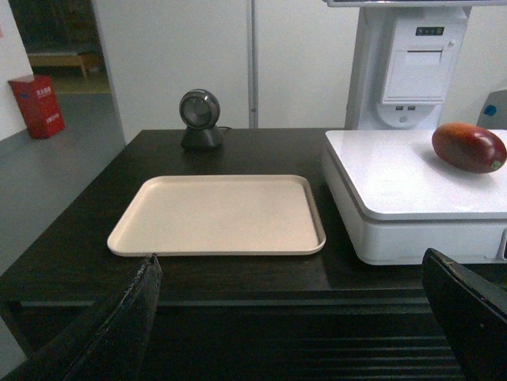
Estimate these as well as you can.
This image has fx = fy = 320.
How far should the end effector advance along its axis to be level with the mango seen at column 469, row 148?
Answer: Looks like 12.1 inches.
teleop check: sideways distance from claw to the mango seen at column 469, row 148?
Answer: 10.4 inches right, more or less.
